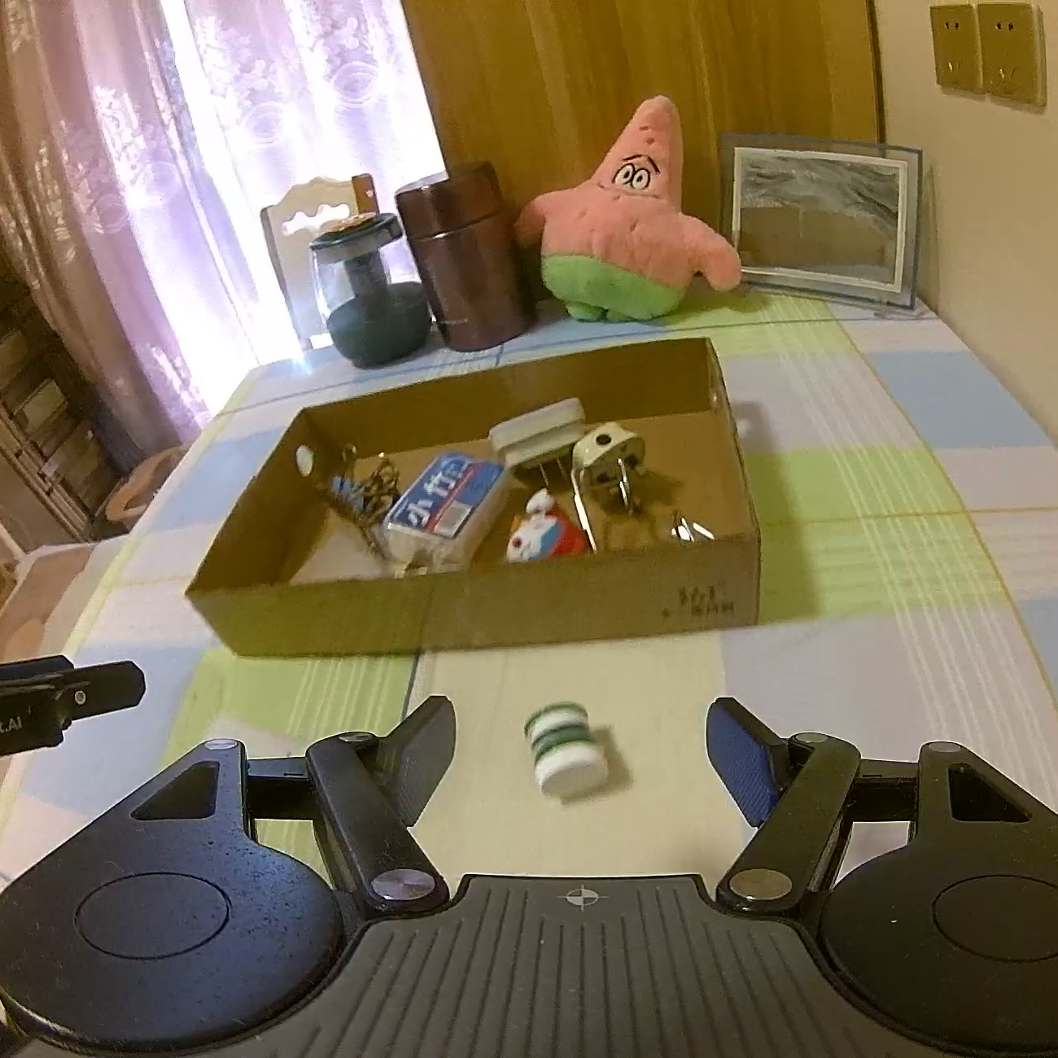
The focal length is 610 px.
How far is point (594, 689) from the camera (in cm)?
30.8
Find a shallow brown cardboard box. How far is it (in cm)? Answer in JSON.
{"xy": [648, 582], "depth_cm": 29.2}
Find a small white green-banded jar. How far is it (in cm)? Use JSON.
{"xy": [566, 754], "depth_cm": 25.3}
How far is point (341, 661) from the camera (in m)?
0.355
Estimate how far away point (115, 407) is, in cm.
173.4
